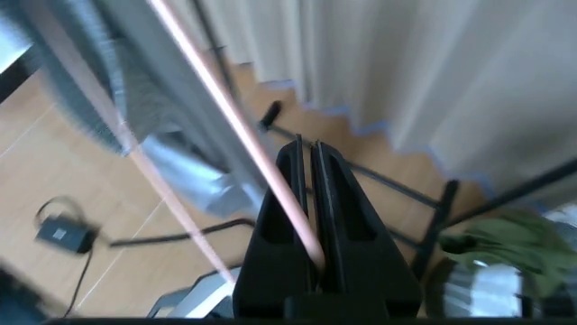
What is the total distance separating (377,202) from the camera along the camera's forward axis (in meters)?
1.023

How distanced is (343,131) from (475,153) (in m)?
0.446

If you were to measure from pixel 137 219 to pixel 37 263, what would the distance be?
16.62 inches

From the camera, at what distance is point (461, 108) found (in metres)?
0.801

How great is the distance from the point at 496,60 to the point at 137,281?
4.130 ft

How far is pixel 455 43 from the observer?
2.152ft

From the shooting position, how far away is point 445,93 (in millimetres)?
786

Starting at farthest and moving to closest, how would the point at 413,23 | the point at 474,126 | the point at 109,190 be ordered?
the point at 109,190, the point at 474,126, the point at 413,23

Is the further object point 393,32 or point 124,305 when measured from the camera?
point 124,305

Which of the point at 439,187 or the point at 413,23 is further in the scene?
the point at 439,187

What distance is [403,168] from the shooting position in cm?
104.6

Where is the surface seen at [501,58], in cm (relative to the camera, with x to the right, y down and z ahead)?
(45.0, -22.2, 60.5)

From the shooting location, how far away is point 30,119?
1.336 m

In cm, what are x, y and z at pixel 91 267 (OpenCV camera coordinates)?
(-73.3, 38.8, 109.1)

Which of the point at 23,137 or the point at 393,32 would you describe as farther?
the point at 23,137

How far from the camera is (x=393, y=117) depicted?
3.329 feet

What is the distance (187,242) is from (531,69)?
110.8 cm

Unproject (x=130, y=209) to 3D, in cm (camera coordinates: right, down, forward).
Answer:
(-61.2, 17.9, 114.2)

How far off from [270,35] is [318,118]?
0.375 meters

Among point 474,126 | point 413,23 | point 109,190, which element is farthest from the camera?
point 109,190

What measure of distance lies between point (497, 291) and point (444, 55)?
1.713ft

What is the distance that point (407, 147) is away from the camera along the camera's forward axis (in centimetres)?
106.5

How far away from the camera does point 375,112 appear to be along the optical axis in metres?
1.017
